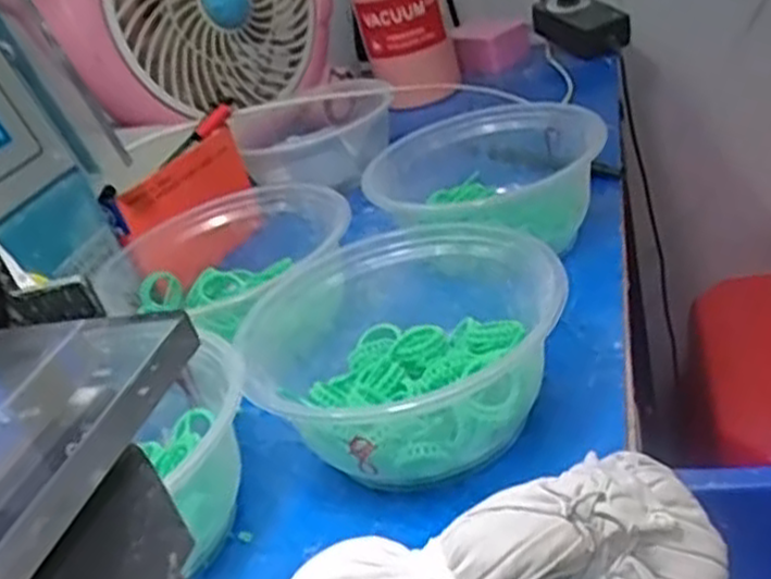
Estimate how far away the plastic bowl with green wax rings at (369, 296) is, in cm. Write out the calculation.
Edge pixels: (234, 347), (546, 347)
Physical size ~ 13.4 cm
Size in the image = 546 - 234 = 312 px
Focal length ~ 820 px
Depth = focal length * physical size / size in the image = 820 * 13.4 / 312 = 35.2 cm
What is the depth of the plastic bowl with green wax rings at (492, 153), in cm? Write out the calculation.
Edge pixels: (364, 170), (587, 213)
Physical size ~ 13.4 cm
Size in the image = sqrt((587 - 364)**2 + (213 - 170)**2) = 227 px
Depth = focal length * physical size / size in the image = 820 * 13.4 / 227 = 48.4 cm
